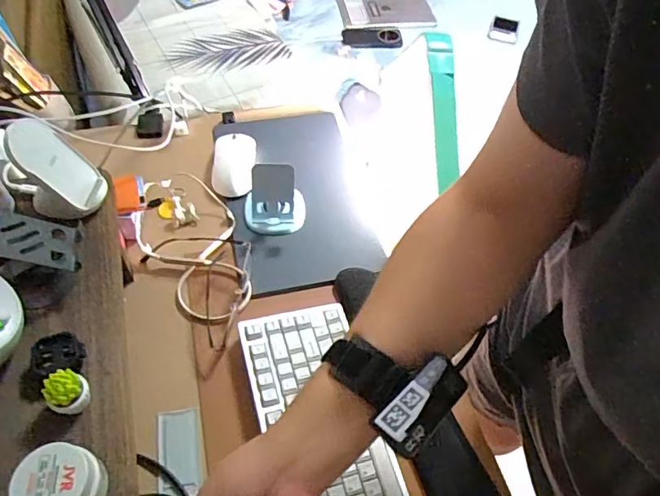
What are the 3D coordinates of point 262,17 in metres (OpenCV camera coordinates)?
(-0.163, -0.556, 1.231)

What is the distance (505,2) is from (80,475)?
56.92 inches

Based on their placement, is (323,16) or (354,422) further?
(323,16)

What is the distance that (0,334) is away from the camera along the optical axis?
46.4cm

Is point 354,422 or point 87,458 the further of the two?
point 87,458

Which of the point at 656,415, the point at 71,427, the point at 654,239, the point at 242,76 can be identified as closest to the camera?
the point at 654,239

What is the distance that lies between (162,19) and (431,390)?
1.083 metres

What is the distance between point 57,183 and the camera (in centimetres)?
56.9

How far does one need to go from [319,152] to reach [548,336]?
1.759 feet

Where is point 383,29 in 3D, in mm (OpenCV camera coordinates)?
(135, -552, 1290)

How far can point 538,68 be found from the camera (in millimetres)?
312

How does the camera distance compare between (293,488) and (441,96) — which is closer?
(293,488)

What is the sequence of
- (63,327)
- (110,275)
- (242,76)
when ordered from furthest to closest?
1. (242,76)
2. (110,275)
3. (63,327)

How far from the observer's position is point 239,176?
766 mm

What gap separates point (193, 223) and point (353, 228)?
0.350 meters

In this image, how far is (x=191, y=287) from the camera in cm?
66.8

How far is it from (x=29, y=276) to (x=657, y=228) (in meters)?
0.563

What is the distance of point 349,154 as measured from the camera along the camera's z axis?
3.446ft

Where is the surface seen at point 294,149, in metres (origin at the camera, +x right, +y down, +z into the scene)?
(-0.060, -0.166, 0.858)

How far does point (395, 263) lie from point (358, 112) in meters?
0.752

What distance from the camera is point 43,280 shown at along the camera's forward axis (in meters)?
0.546

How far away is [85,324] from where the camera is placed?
1.724 ft

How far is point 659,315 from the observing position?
0.278 m
